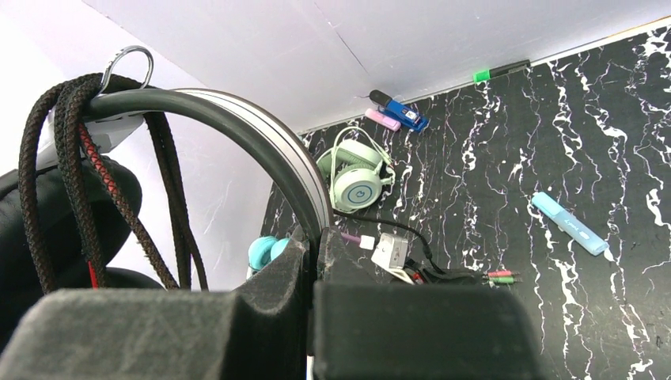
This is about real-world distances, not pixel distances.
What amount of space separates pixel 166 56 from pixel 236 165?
31.7cm

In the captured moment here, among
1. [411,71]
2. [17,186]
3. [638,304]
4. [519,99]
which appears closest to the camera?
[17,186]

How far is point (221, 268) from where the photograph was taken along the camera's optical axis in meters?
0.871

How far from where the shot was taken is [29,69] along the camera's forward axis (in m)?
0.621

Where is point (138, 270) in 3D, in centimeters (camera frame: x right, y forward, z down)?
(-41.6, 71.6, 16.1)

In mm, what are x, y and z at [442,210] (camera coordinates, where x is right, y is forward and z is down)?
(200, 643, 33)

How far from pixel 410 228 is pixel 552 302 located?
0.844 ft

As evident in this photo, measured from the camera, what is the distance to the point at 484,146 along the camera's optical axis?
25.27 inches

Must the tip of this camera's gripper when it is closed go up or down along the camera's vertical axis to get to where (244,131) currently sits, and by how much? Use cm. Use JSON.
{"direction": "up", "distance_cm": 4.0}

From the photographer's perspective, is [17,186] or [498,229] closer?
[17,186]

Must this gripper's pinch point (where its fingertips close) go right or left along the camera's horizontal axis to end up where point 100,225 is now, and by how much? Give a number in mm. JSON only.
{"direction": "left", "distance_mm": 95}

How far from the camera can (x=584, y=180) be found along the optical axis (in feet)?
1.703

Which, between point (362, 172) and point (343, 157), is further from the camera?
point (343, 157)

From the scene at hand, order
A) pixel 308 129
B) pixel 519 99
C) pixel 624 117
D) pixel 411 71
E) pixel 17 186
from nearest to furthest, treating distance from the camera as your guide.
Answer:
pixel 17 186 < pixel 624 117 < pixel 519 99 < pixel 411 71 < pixel 308 129

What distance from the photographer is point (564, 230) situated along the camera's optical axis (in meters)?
0.505

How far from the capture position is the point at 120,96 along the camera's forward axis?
13.1cm

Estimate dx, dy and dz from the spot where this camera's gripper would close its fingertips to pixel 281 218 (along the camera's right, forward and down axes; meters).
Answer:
(-0.139, 0.770, 0.048)

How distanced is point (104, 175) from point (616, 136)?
64.9 cm

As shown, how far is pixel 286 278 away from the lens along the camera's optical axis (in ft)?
0.287

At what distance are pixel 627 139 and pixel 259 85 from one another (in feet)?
2.494

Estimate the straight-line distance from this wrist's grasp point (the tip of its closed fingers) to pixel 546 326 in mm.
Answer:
477

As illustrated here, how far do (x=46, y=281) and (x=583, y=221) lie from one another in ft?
1.972

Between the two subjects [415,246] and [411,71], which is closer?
[415,246]

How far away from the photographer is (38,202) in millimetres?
137

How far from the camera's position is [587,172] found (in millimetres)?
521

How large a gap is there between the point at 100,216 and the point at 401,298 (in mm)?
158

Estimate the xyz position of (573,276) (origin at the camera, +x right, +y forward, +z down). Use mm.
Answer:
(336, 481, 118)
